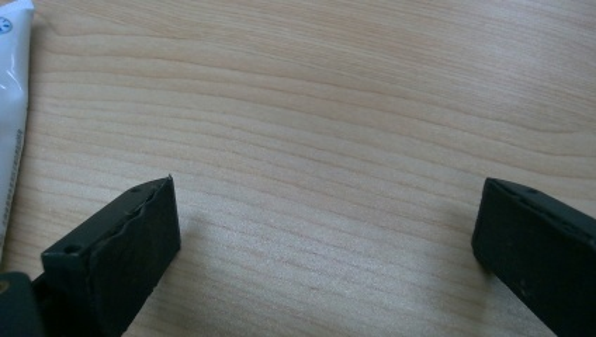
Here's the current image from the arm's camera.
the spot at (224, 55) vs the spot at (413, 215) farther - The spot at (224, 55)
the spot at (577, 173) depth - 108 millimeters
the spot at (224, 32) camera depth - 140 millimeters
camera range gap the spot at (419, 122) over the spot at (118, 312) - 56 millimeters
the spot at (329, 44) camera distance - 136 millimeters
